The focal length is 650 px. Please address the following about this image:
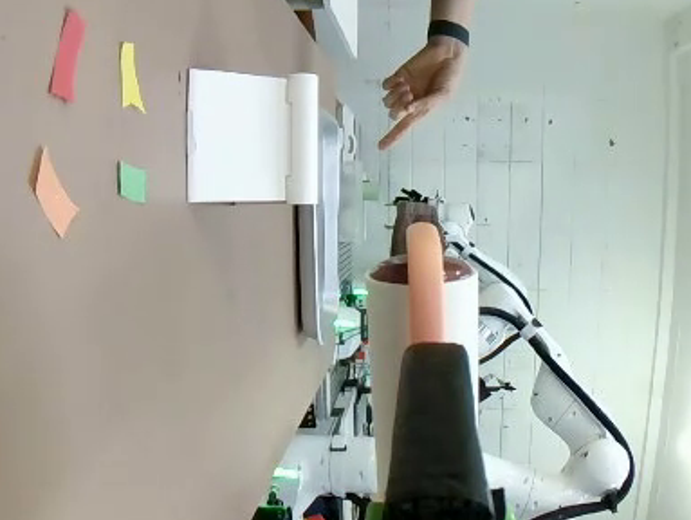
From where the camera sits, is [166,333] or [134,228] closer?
[134,228]

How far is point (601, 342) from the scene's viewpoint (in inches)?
153.14

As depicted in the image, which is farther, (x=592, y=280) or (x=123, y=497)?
(x=592, y=280)

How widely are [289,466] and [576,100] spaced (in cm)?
336.0

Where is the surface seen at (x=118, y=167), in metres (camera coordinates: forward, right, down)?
(0.369, -0.134, -0.056)

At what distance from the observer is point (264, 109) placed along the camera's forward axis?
0.517 metres

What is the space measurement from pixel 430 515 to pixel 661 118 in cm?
422.3

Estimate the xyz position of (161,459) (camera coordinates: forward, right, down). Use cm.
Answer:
(42.6, -12.9, 13.5)

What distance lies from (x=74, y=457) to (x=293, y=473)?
903 mm

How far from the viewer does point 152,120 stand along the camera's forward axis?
417 mm

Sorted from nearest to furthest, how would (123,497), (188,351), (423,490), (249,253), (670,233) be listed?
(423,490) → (123,497) → (188,351) → (249,253) → (670,233)

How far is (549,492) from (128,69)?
1.020 m

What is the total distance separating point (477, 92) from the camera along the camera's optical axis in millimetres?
3910

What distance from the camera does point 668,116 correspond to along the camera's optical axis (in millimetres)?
3716

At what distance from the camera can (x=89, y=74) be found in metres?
0.328

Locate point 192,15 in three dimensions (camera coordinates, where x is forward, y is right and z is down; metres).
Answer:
(0.482, -0.121, -0.192)

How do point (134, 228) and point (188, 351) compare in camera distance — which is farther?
point (188, 351)

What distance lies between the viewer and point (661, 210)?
3768 millimetres

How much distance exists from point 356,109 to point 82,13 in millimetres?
3776

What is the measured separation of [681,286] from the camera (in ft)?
11.642

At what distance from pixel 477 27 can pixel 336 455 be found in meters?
3.365

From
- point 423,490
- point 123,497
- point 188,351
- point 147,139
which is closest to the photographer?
point 423,490

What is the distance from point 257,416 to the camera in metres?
0.701
